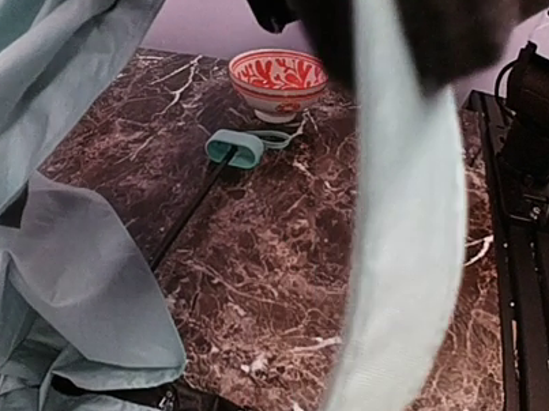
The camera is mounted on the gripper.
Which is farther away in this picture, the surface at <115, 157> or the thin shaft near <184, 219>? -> The surface at <115, 157>
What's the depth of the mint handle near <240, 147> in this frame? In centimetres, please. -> 45.4 centimetres
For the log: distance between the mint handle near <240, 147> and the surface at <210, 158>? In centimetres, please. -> 3.3 centimetres
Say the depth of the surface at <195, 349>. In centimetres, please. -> 29.9 centimetres
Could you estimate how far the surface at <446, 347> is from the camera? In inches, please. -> 12.1 inches
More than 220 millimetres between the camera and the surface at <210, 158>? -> Yes
